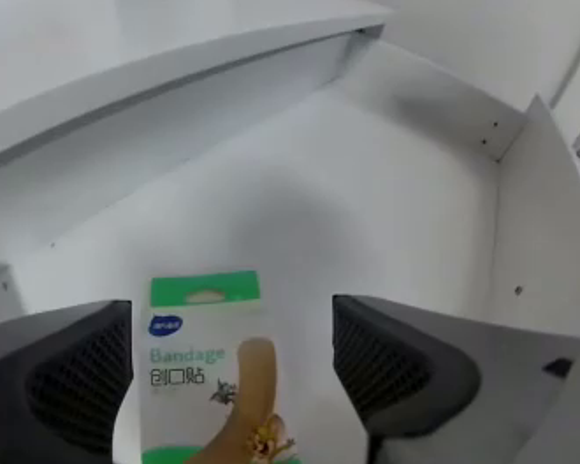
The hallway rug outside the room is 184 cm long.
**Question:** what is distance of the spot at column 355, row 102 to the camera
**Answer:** 13.2 inches

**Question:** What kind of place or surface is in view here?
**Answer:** It is the inside of a plain white open drawer.

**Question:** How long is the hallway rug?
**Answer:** 184 cm

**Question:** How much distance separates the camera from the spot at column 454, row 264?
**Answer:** 9.0 inches

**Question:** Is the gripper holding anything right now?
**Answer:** No, nothing

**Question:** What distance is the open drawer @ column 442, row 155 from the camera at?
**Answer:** 12.3 inches

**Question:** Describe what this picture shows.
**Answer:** Two dark gripper fingers are open over a white drawer with a green and white packet of bandages in it.

